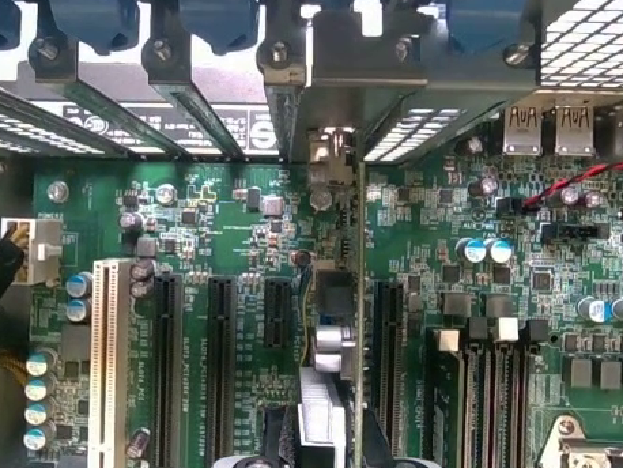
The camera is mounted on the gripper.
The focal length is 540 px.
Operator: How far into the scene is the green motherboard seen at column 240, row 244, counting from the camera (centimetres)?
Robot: 20.2
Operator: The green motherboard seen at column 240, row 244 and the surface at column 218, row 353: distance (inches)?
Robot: 1.6
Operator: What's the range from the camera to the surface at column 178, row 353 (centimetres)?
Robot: 20.1
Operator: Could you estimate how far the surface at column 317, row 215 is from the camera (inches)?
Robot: 8.0
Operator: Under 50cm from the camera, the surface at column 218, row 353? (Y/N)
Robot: Y
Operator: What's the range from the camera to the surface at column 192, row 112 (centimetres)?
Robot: 11.7
